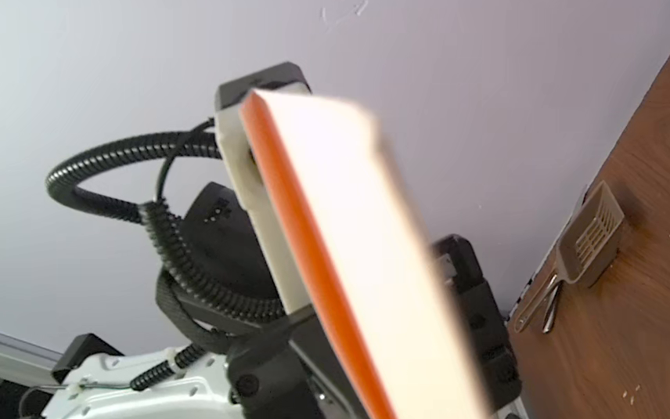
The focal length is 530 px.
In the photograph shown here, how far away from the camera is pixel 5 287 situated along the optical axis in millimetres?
784

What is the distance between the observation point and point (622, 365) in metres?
0.459

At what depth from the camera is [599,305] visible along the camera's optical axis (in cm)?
53.7

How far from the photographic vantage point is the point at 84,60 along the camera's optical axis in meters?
0.693

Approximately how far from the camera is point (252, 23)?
665 mm

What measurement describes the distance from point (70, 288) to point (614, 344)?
0.656 meters

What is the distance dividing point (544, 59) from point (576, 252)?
0.240 meters

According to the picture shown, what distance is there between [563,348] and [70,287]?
1.995ft

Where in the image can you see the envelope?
(381, 302)

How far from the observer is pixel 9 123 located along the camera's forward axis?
72.1cm

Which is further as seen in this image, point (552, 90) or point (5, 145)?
point (5, 145)

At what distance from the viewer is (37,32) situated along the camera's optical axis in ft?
2.258

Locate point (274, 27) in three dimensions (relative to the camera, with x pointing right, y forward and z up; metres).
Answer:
(-0.061, 0.664, 0.200)

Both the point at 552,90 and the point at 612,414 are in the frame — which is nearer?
the point at 612,414

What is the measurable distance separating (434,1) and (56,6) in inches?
15.99

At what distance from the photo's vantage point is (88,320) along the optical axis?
0.786 meters

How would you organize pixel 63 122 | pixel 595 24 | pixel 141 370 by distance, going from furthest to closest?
pixel 63 122, pixel 595 24, pixel 141 370

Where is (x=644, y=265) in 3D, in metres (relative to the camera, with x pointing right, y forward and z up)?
(0.325, 0.491, -0.057)
